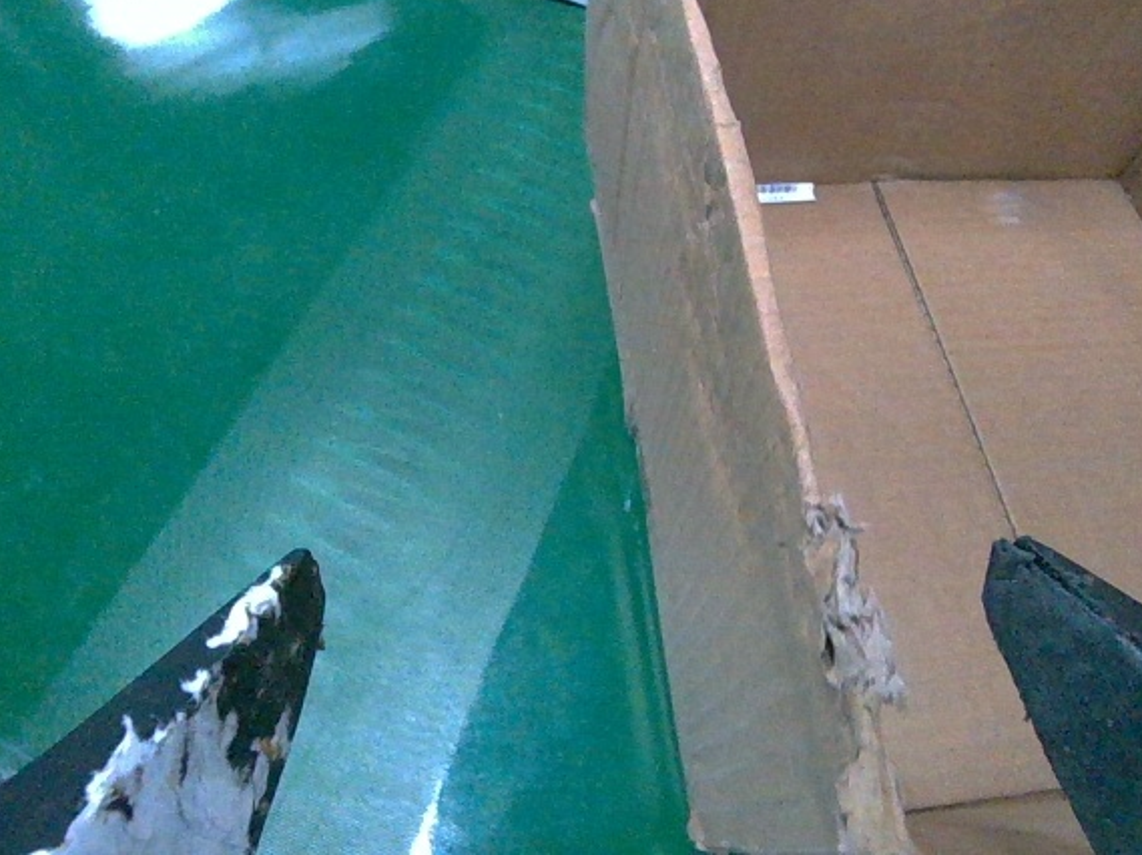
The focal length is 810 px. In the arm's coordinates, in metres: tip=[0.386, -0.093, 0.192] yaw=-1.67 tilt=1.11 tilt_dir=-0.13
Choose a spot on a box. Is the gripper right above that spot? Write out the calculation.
Box: at (940, 358)
Spot straight below the gripper: (593, 793)
Gap right in the image ≈ 0.169 m
Gap up in the image ≈ 0.185 m
Image right, in the arm's axes = (cos(yaw), sin(yaw)) = (cos(-1.67), sin(-1.67)) = (-0.099, -0.995)
Image up, in the arm's axes = (-sin(yaw), cos(yaw)) = (0.995, -0.099)
Move = gap right × image right + gap up × image up = 0.169 × (-0.099, -0.995) + 0.185 × (0.995, -0.099) = (0.167, -0.186) m
New position = tip + move = (0.386, -0.093) + (0.167, -0.186) = (0.553, -0.279) m
Length of the move = √(0.167² + (-0.186)²) = 0.250 m
Lined up (within 0.02 m)? 0.250 ≥ 0.02, so no
